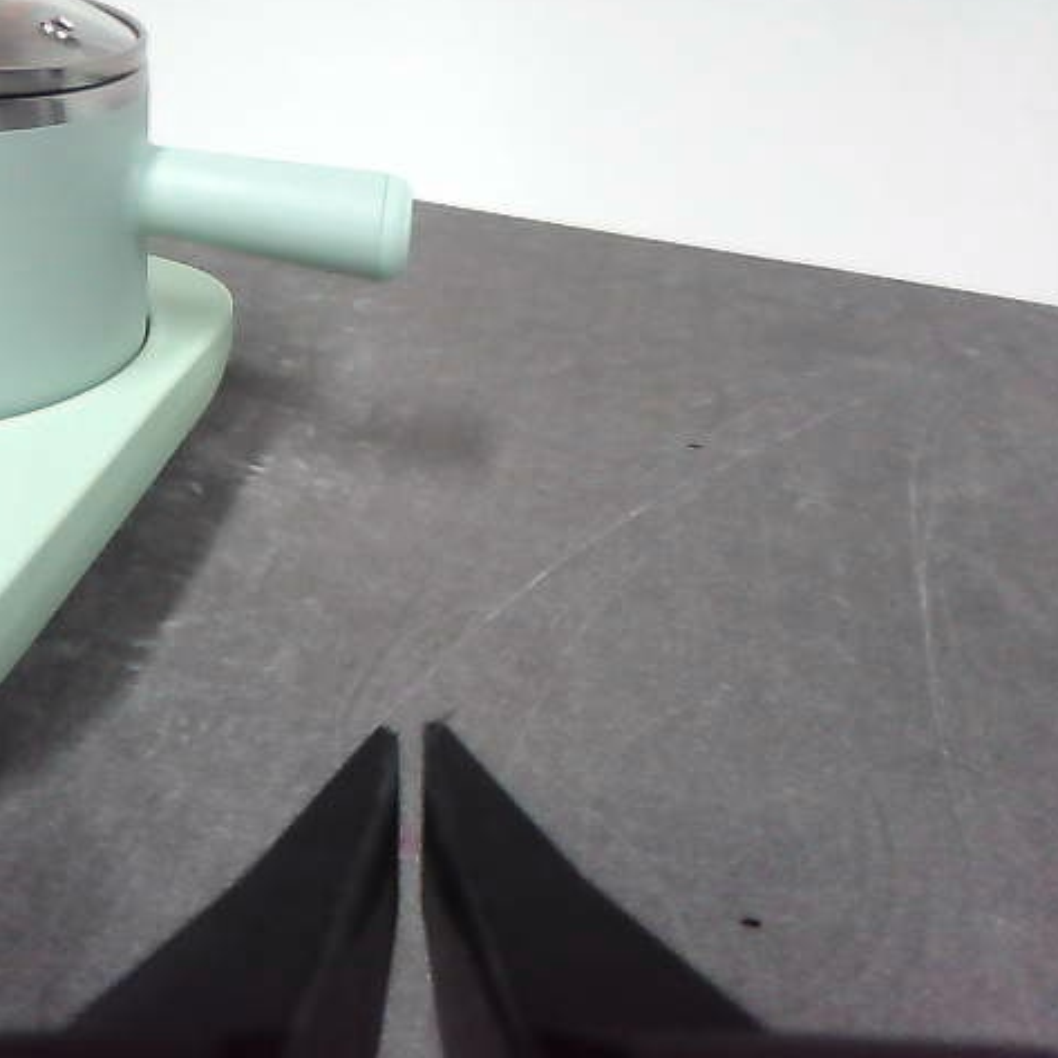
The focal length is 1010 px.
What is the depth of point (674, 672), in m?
0.323
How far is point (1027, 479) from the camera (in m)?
0.466
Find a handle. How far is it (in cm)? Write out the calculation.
Position in the image: (323, 218)
Edges: (139, 186), (411, 231)
Apparent size = √((411 − 139)² + (231 − 186)²) = 276 px
Actual size ≈ 8.1 cm
Distance from the camera = focal length × actual size / apparent size = 1010 × 8.1 / 276 = 29.6 cm
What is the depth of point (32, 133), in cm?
25.8
